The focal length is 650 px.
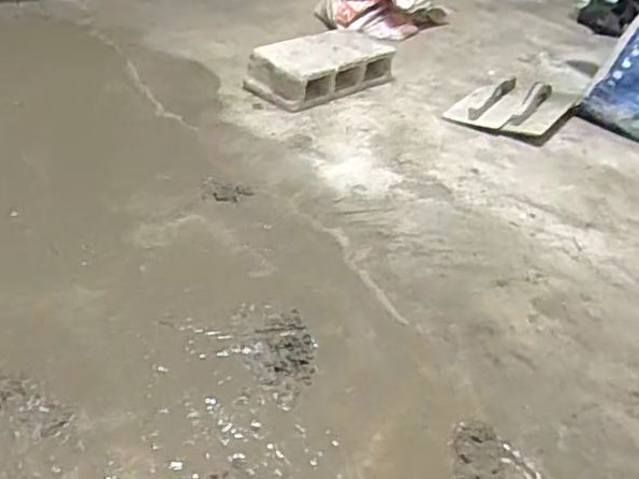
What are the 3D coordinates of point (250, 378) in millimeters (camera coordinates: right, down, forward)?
(-92, 185, 864)

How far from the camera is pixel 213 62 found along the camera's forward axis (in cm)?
177.3

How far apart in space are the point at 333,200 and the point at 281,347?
422 millimetres

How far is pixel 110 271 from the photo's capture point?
3.284 ft

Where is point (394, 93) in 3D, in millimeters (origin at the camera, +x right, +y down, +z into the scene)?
(195, -379, 1708)

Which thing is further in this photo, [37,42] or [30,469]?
[37,42]

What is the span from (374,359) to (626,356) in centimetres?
39.0

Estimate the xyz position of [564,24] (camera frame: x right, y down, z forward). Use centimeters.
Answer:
(85.6, -75.4, 232.2)

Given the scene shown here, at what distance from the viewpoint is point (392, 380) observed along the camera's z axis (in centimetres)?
90.1

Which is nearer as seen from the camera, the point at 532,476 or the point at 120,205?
the point at 532,476

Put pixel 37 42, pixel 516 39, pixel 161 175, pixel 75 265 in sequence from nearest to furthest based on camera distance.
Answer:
pixel 75 265
pixel 161 175
pixel 37 42
pixel 516 39

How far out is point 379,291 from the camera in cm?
106.7

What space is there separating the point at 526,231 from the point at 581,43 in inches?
47.80

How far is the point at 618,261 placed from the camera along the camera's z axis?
3.924 feet

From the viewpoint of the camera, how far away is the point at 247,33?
6.233 feet

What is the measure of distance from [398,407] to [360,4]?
4.782 ft

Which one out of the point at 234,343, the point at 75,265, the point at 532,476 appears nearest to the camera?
the point at 532,476

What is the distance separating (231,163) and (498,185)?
0.561 m

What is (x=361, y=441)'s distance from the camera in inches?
32.18

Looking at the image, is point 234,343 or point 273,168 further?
point 273,168

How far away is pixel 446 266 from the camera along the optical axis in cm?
114.4

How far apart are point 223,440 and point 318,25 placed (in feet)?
4.881

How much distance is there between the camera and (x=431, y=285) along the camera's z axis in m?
1.103
